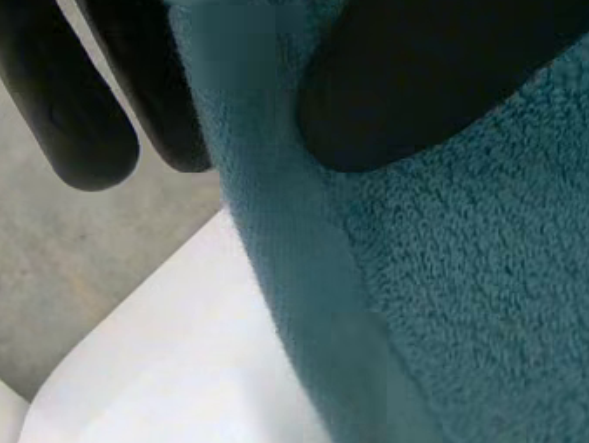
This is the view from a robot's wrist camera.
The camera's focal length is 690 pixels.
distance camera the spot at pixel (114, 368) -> 42.7 cm
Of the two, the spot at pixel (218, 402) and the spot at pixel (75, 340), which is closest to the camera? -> The spot at pixel (218, 402)
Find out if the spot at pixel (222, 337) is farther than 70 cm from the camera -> No
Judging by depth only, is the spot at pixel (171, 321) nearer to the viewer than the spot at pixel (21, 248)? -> Yes
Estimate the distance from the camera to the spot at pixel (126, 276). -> 53.0 cm
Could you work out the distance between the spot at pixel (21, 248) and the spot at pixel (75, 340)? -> 8.4 cm
